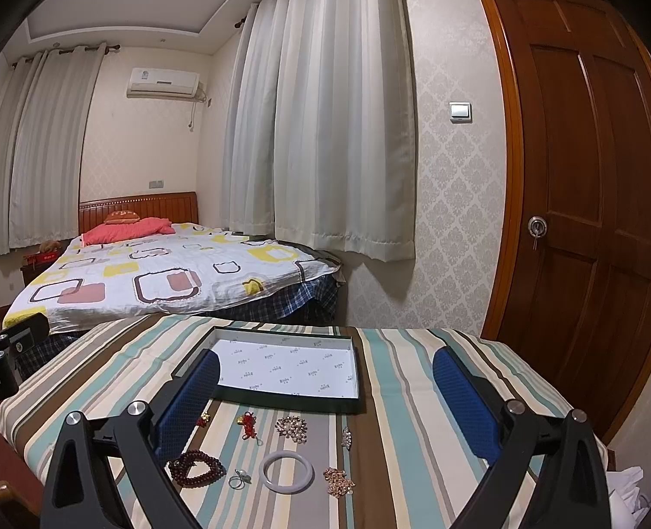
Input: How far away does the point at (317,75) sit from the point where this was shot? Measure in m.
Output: 1.062 m
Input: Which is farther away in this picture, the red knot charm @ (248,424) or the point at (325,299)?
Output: The point at (325,299)
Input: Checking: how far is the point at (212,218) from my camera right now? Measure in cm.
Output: 249.6 cm
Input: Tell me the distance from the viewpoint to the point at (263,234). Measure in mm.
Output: 1603 mm
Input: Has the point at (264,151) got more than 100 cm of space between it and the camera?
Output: Yes
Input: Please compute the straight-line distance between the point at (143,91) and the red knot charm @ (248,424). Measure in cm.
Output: 314.8 cm
